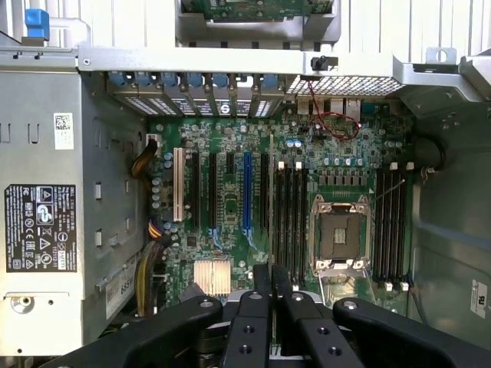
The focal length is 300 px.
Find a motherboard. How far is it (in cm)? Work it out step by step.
Position in the image: (249, 192)
Edge pixels: (151, 200), (409, 208)
Span in pixels = sqrt((409 - 151)^2 + (208 - 200)^2) = 258 px
Actual span: about 31.7 cm
Distance = focal length * actual span / span in pixels = 300 * 31.7 / 258 = 36.9 cm
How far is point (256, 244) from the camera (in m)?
0.37
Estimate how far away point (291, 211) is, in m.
0.37
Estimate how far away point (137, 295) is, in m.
0.29
